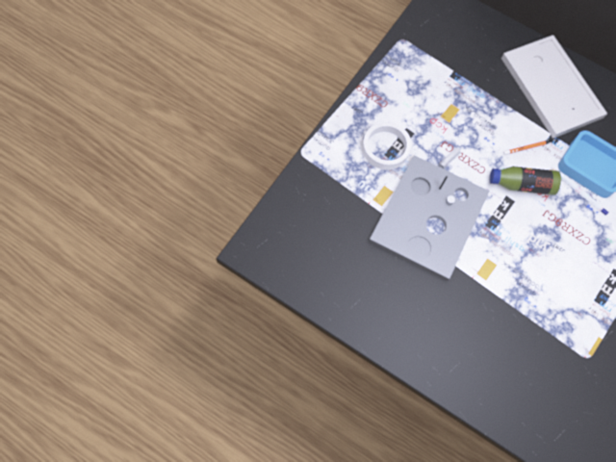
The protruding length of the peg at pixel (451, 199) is 1.4 cm.
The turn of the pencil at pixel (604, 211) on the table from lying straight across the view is 46 deg.
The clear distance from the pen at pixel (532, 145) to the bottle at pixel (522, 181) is 3.9 cm.
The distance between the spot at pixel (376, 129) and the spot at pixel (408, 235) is 22.4 cm.
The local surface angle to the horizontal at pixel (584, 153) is 0 deg.
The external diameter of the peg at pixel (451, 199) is 1.4 cm.
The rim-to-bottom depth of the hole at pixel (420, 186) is 1.0 cm.
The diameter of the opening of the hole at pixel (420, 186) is 3.8 cm.
